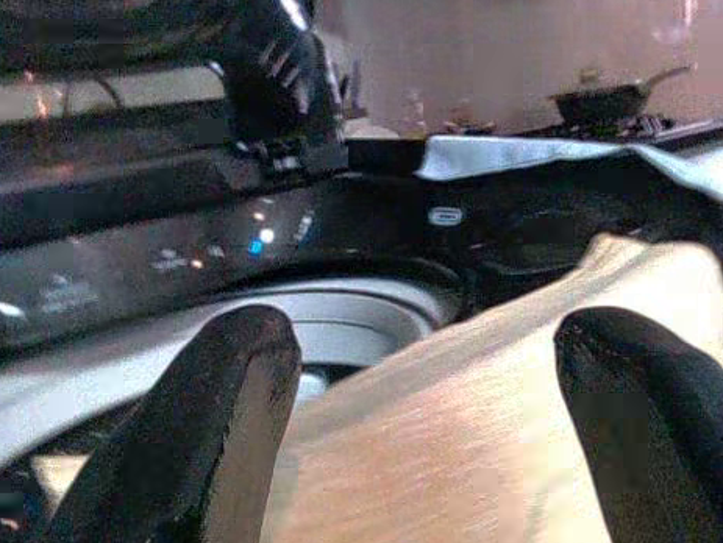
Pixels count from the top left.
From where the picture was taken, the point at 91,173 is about 52.5 centimeters away.
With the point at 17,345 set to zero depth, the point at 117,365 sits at 7.9 centimeters.
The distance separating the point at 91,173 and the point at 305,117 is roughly 18.7 centimeters.
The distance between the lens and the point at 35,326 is 51.4 centimeters.
